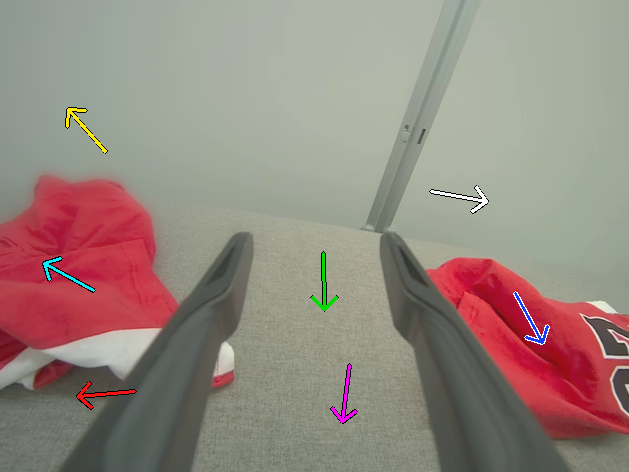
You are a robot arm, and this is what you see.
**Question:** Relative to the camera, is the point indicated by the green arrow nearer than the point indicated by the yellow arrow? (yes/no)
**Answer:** Yes

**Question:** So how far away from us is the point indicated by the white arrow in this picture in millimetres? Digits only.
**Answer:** 852

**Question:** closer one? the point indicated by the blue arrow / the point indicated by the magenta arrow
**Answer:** point indicated by the magenta arrow

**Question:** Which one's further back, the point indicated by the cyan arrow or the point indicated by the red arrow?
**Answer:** point indicated by the cyan arrow

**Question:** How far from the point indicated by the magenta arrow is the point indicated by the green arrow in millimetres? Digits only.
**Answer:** 104

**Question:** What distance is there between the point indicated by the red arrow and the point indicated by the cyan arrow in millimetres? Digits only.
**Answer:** 98

